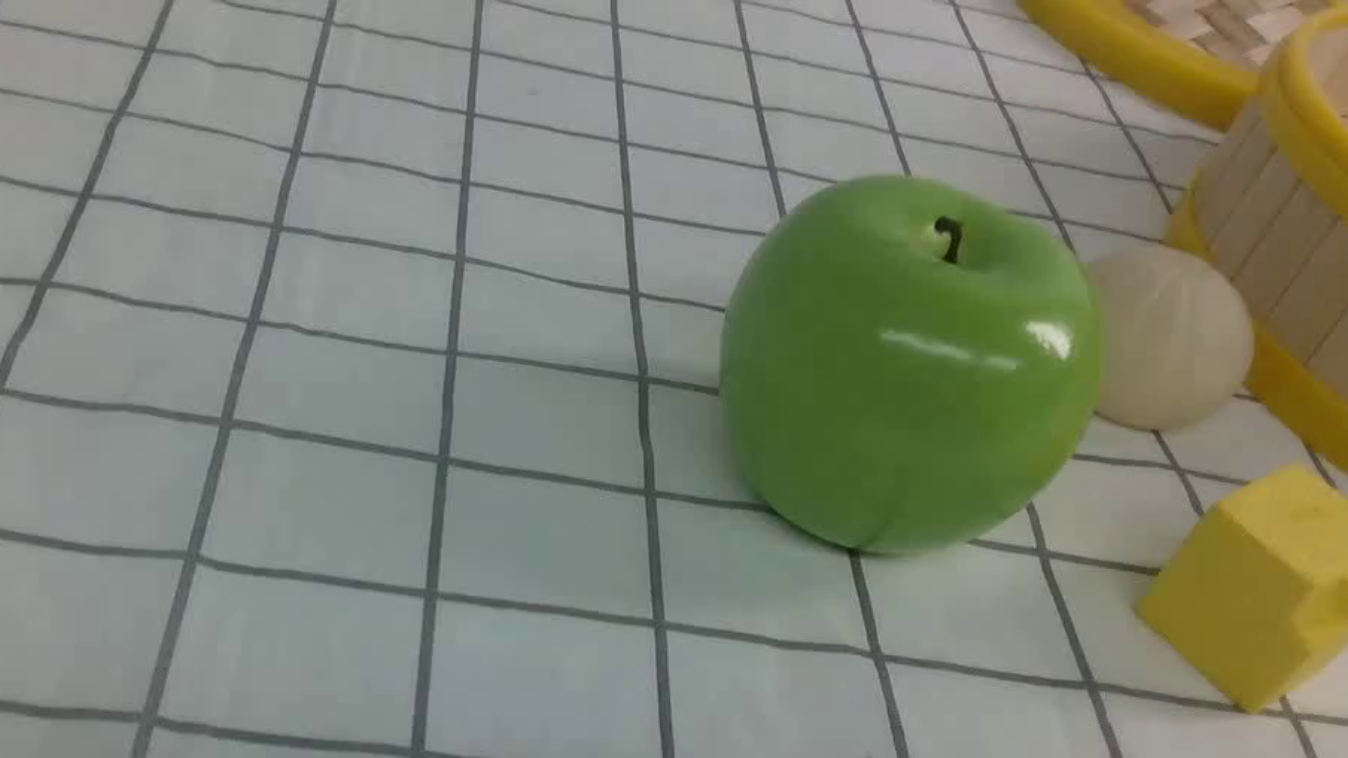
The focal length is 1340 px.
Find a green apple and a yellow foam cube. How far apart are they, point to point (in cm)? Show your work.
Green apple: pixel (910, 329), depth: about 25.7 cm
Yellow foam cube: pixel (1287, 568), depth: about 27.5 cm
Difference across the image: about 9.4 cm
Depth difference = 27.5 - 25.7 = 1.8 cm
Total distance = sqrt(difference across the image^2 + depth difference^2) = sqrt(9.4^2 + 1.8^2) = 9.6 cm
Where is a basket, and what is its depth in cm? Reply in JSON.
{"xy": [1314, 213], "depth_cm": 36.4}
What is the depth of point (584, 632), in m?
0.265
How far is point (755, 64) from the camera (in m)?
0.464
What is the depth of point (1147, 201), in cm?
45.6
